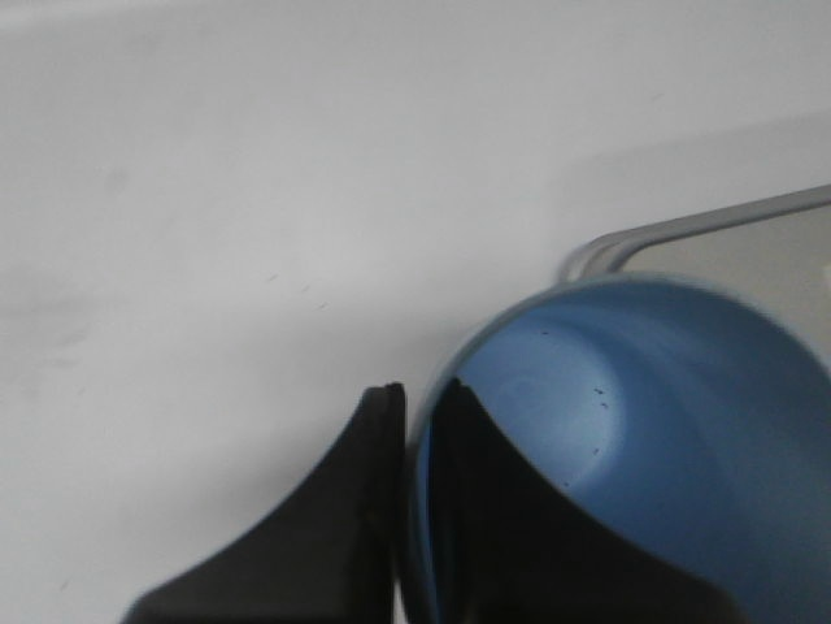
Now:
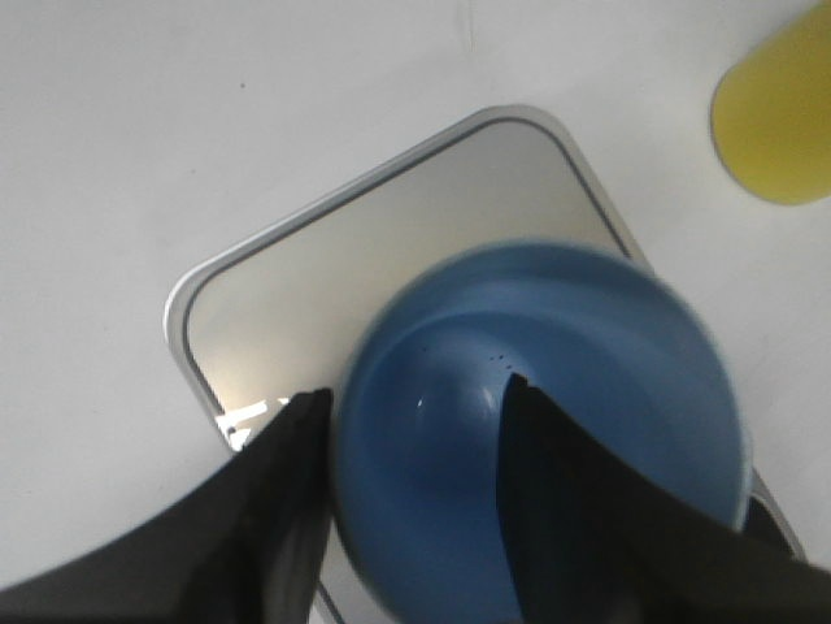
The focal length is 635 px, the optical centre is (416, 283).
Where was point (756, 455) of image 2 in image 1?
out of view
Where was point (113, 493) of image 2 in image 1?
hidden
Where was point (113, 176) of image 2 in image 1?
[529, 146]
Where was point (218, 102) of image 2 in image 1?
[624, 109]
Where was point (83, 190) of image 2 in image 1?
[504, 150]
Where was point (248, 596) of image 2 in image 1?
on the gripper
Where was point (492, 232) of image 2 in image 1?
out of view
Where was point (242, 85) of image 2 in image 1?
[645, 101]
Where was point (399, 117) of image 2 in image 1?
[767, 164]
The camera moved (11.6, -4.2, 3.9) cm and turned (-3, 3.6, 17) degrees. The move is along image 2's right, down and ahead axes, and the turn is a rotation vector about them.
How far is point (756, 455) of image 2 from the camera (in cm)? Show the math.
Match in image 1: out of view, so can't triangulate
Depth by eye ≈ 23.6 cm
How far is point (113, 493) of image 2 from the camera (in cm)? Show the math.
Match in image 1: hidden, so can't triangulate
Depth by eye ≈ 20.9 cm
